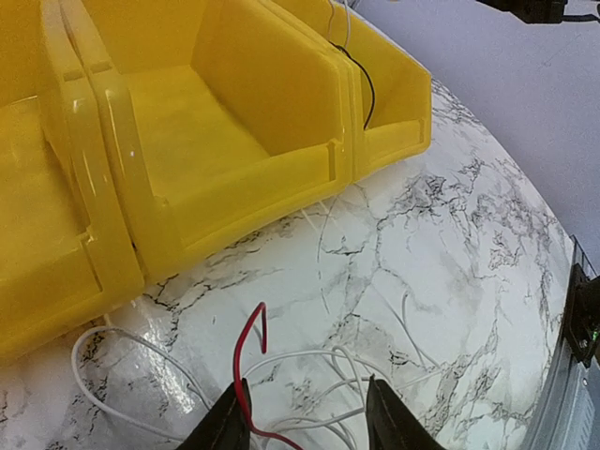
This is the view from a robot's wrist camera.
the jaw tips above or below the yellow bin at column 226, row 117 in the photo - Below.
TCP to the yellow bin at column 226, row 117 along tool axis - 15.5 centimeters.
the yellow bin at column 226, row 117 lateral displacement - 5.6 centimeters to the left.
